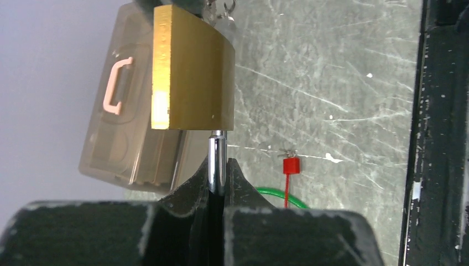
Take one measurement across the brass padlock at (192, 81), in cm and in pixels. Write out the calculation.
Physical size ≈ 4.4 cm
Opposite edges: (192, 129), (194, 16)
Size in pixels = √((194 − 192)² + (129 − 16)²) = 113 px
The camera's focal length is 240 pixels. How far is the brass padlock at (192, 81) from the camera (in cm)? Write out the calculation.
Distance = focal length × physical size / size in pixels = 240 × 4.4 / 113 = 9.3 cm
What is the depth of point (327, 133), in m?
0.479
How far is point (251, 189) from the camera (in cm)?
9.3
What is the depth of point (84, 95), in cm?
62.1
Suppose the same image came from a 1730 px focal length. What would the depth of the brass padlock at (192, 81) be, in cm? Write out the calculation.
Distance = focal length × physical size / size in pixels = 1730 × 4.4 / 113 = 67.4 cm
